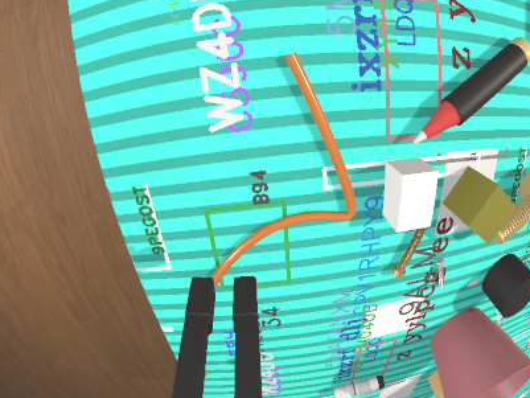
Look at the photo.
Left or right: which way must the jaws travel to line up with the battery at (358, 388)? Format: JSON -> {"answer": "right"}
For alignment with the bolt at (440, 271), what lateral step should the arm take? Report lengths in inches. Format: JSON Count right as positive. -> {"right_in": 5.8}
Tell the distance of the fingers tips to the bolt at (409, 253). Report lengths in inches. Format: JSON -> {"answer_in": 4.7}
how much left or right till im lined up with the cube at (480, 204)
Report lengths in inches. Format: JSON Positive means right. -> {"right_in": 5.4}
